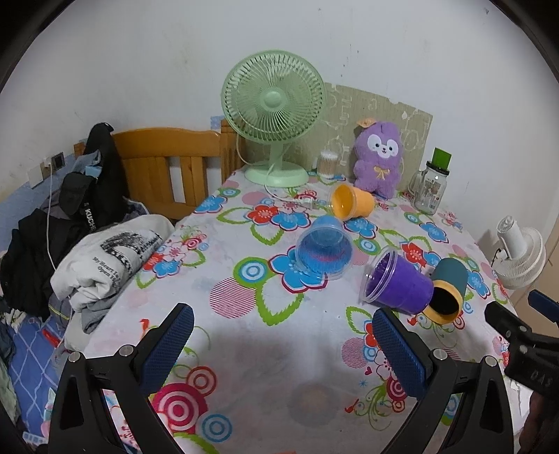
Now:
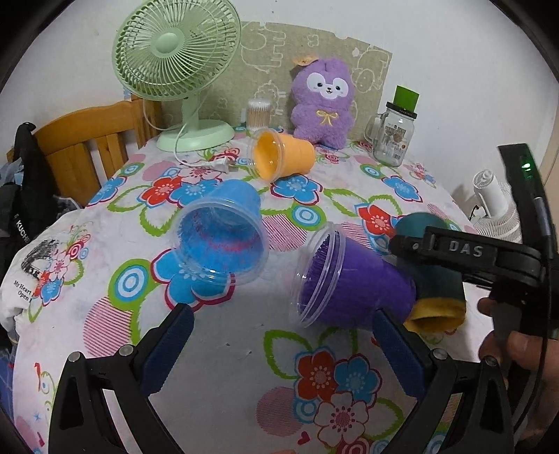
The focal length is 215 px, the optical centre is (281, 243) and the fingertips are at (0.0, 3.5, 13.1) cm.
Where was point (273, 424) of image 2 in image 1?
[350, 360]
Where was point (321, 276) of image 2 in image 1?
[384, 271]
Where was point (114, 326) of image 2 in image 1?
[241, 296]
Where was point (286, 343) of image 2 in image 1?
[359, 314]
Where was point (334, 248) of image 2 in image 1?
[392, 260]
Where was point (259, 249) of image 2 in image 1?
[344, 261]
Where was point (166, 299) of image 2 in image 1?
[282, 283]
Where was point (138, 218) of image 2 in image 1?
[249, 230]
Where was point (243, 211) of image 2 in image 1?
[345, 234]
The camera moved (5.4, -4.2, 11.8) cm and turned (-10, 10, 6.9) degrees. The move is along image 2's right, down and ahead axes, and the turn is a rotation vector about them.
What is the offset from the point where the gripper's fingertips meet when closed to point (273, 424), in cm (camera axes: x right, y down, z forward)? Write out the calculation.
In image 1: (350, 360)
Lens distortion: too large to triangulate
Depth ≈ 10.5 cm
Right of the camera ≈ -0.5 cm
Down from the camera ≈ 12.0 cm
Offset = (right, down, depth) − fingertips = (-0.5, 12.0, 10.5) − (0.0, 3.5, 13.1) = (-0.5, 8.5, -2.6) cm
Would closing now pinch that exact spot? no
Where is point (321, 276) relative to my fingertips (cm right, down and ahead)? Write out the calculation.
In image 1: (384, 271)
Lens distortion: small
Corrected for the turn = (384, 271) rotated by (10, -10, -6.9) degrees = (341, 223)
Shift in y = 223 − 276 = -53 px
Pixels from centre = 223 − 243 = -20 px
Depth = (focal length × move down − pixels from centre × move ahead) ÷ shift = (215 × (-4.2) − (-20) × 11.8) ÷ (-53) = (-903 − (-236)) ÷ (-53) = -667 ÷ (-53) = 12.6 cm
Right of the camera = (x − centre x) × depth ÷ focal length = (321 − 281) × 12.6 ÷ 215 = 2.3 cm
Down from the camera = (y − centre y) × depth ÷ focal length = (276 − 243) × 12.6 ÷ 215 = 1.9 cm
Offset = (right, down, depth) − fingertips = (2.3, 1.9, 12.6) − (0.0, 3.5, 13.1) = (2.3, -1.6, -0.5) cm
Would closing now pinch that exact spot? maybe
